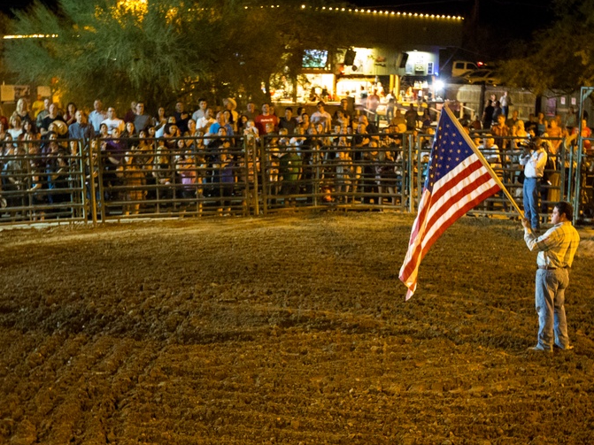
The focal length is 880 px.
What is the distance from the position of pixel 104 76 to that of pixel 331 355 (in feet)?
52.2

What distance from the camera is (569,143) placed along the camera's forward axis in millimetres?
15459

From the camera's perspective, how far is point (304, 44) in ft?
107

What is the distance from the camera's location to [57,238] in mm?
14511

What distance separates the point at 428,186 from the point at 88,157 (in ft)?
30.2

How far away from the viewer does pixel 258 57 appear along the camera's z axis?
24.3 m

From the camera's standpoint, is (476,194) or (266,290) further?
(266,290)

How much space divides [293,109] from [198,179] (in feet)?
32.7

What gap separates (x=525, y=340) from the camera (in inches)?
342

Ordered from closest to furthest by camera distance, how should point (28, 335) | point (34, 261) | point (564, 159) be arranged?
point (28, 335)
point (34, 261)
point (564, 159)

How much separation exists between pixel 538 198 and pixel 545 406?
8662 mm

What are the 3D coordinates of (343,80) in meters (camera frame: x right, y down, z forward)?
(2.19, -6.74, 41.65)

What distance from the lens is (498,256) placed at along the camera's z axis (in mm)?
12766

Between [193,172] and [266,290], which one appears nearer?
[266,290]

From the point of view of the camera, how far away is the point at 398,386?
7.37 m

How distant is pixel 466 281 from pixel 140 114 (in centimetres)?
917

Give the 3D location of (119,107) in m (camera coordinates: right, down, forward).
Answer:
(-4.51, -2.93, 22.47)

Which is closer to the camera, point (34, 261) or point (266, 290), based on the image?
point (266, 290)

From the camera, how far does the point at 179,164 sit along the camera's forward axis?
16.3 meters

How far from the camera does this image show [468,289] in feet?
35.1

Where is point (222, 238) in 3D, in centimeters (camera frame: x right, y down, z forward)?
(-120, 26, 1426)

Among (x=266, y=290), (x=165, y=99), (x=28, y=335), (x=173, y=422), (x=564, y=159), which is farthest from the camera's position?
(x=165, y=99)

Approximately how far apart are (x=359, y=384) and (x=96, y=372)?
7.59ft
